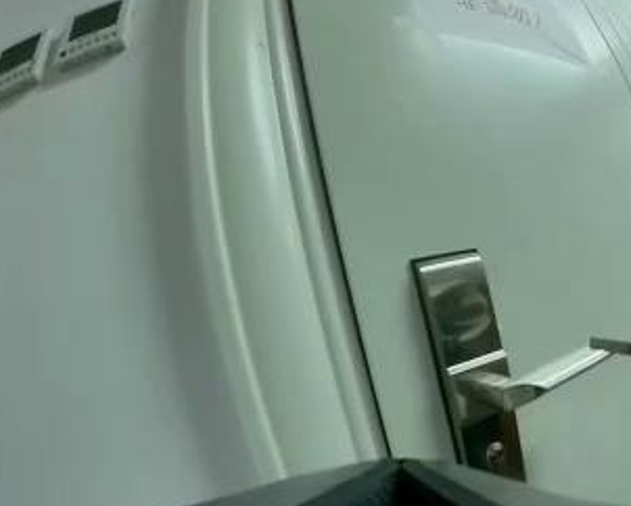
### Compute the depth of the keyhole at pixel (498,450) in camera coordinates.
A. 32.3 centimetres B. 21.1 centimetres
B.

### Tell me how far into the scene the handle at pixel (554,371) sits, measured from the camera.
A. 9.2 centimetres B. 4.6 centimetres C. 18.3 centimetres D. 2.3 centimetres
C.

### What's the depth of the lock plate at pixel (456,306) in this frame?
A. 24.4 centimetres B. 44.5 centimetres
A.

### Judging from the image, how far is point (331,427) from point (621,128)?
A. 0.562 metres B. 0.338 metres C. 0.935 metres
A.

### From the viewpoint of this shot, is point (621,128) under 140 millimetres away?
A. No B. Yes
A.

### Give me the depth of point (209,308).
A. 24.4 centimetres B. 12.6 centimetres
A.

